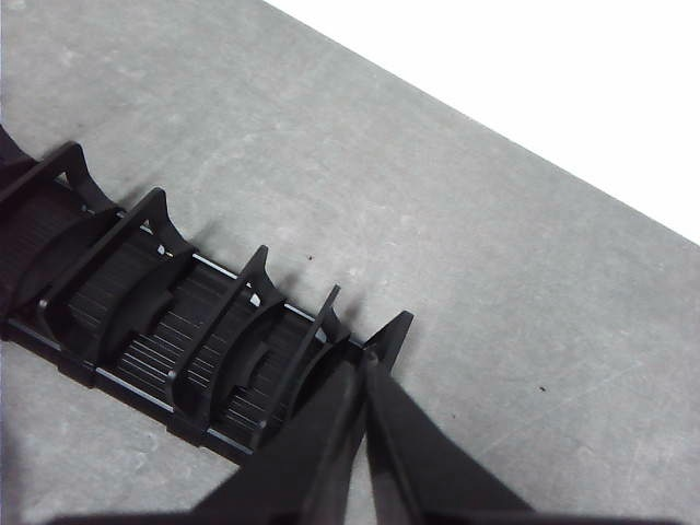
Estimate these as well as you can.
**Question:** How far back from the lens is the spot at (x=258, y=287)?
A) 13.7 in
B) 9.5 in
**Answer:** A

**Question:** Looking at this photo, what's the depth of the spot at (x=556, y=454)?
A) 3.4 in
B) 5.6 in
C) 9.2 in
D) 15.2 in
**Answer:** D

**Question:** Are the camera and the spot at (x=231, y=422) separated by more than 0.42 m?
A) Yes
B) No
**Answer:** B

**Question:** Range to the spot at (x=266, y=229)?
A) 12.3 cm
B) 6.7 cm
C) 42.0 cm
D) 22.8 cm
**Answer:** C

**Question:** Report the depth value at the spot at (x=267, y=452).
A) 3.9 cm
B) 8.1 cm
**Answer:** B

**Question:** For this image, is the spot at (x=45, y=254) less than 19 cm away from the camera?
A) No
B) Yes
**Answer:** A

